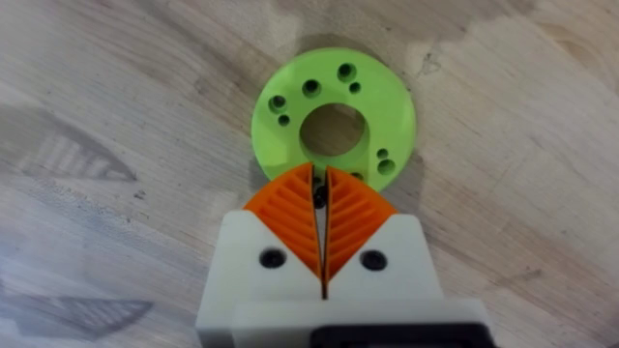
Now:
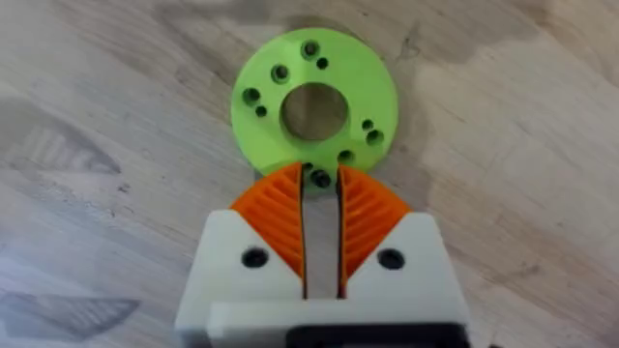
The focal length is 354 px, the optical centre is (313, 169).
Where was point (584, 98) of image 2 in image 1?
[597, 114]
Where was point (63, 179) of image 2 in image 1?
[78, 186]
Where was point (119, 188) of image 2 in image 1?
[135, 194]
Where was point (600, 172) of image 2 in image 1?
[605, 184]
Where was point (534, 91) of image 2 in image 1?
[549, 106]
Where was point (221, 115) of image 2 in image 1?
[239, 126]
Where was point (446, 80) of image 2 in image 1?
[464, 95]
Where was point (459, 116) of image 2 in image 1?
[475, 129]
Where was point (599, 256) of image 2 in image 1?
[598, 261]
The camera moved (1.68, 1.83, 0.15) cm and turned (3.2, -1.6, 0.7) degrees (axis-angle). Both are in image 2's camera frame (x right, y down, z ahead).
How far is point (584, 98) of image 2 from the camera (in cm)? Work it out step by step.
In image 1: (597, 114)
Lens distortion: small
With the camera's turn undone = (597, 114) rotated by (-3.2, 1.6, -0.7) degrees = (611, 129)
Shift in y = 129 - 98 = 31 px
Pixels from centre = 129 - 169 = -40 px
Depth = (focal length * move down - pixels from centre * move ahead) / shift = (354 * 1.83 - (-40) * 0.15) / 31 = (647.82 - (-6)) / 31 = 653.82 / 31 = 21.1 cm
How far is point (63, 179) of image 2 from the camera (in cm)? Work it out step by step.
In image 1: (78, 186)
Lens distortion: small
With the camera's turn undone = (78, 186) rotated by (-3.2, 1.6, -0.7) degrees = (91, 208)
Shift in y = 208 - 179 = 29 px
Pixels from centre = 208 - 169 = 39 px
Depth = (focal length * move down - pixels from centre * move ahead) / shift = (354 * 1.83 - 39 * 0.15) / 29 = (647.82 - 5.85) / 29 = 641.97 / 29 = 22.1 cm
